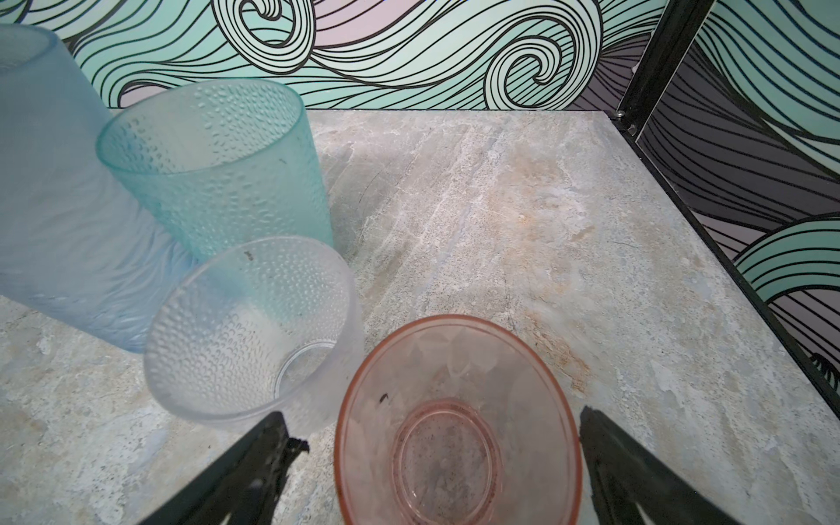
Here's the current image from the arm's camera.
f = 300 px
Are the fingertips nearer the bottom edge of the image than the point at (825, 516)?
no

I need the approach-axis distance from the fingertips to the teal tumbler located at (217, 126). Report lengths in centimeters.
about 11.3 cm

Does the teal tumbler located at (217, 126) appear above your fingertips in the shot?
yes

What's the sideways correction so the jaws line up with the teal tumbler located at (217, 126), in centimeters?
left 11.8 cm

